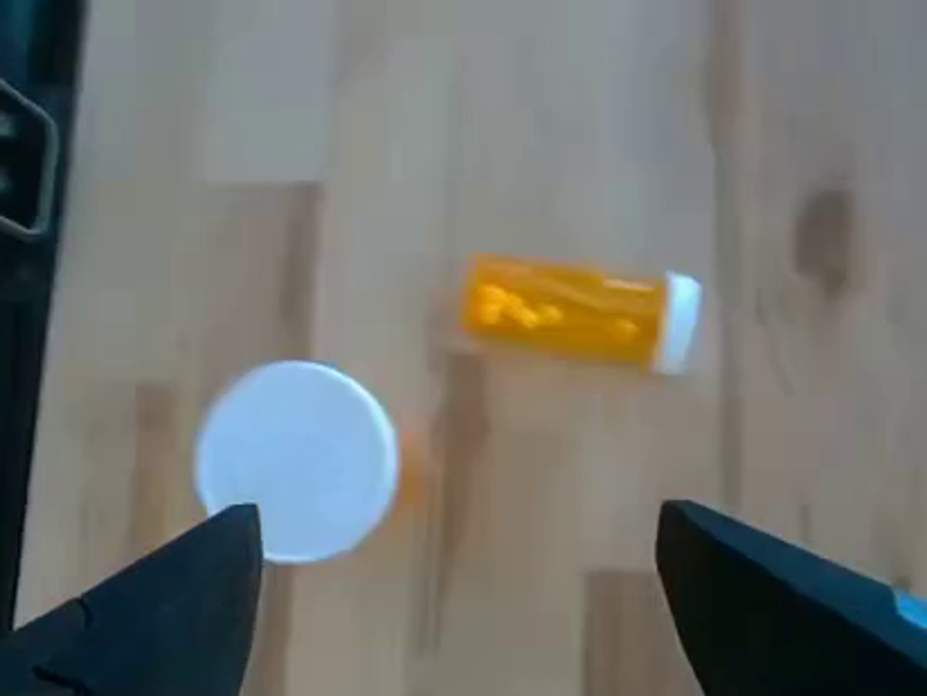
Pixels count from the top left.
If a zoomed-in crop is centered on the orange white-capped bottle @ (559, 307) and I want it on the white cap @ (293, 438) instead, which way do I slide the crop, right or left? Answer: Left.
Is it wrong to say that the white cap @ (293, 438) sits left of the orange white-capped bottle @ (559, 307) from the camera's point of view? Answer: No.
